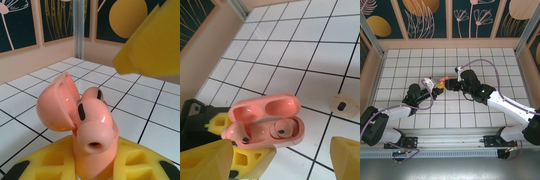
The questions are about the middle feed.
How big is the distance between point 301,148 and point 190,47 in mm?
582

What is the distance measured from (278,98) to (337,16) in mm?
436

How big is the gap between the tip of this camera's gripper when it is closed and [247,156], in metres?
0.05

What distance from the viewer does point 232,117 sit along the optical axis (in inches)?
4.89

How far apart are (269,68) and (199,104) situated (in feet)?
1.04

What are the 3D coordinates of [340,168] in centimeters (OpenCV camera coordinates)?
(3.8, 4.3, 7.7)

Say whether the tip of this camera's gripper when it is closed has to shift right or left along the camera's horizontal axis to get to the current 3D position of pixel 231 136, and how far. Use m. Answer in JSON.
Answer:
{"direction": "left", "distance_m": 0.037}

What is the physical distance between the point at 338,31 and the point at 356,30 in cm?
4.6

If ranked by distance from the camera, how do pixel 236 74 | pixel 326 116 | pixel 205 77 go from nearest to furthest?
1. pixel 326 116
2. pixel 236 74
3. pixel 205 77

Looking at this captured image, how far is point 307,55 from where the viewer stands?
0.42 meters

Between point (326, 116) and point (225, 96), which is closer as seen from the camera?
point (326, 116)

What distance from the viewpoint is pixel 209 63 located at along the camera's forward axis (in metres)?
0.69

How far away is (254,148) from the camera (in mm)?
125

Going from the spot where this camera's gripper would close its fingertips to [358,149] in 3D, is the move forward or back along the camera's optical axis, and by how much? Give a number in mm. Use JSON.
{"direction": "back", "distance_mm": 23}

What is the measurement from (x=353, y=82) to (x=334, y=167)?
28.6cm

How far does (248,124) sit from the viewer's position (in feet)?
0.43

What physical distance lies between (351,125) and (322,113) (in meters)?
0.06

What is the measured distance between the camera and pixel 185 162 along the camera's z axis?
0.07 m

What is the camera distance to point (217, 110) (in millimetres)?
153

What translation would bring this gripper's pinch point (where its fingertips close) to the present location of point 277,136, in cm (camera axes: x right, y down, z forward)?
(-0.1, 0.2, 2.6)

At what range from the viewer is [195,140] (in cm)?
14.6

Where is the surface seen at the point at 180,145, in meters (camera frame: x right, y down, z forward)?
(-0.084, 0.053, 0.143)

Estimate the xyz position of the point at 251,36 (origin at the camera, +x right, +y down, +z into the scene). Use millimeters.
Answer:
(-74, -220, 610)

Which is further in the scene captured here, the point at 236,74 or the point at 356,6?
the point at 236,74

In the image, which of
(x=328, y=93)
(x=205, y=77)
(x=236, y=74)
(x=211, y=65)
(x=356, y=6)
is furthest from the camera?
(x=211, y=65)

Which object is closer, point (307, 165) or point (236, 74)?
point (307, 165)

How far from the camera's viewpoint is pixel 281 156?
12.75 inches
